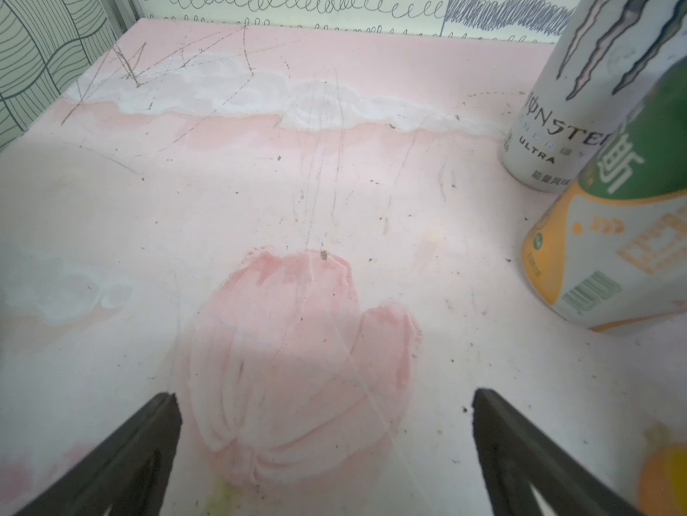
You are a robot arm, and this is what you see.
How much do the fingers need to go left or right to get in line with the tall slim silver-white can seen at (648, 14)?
right by 5.4 in
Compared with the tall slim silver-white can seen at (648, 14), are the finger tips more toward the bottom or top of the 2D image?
bottom
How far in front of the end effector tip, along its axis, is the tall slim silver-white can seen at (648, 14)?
3.7 in
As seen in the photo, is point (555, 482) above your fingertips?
no
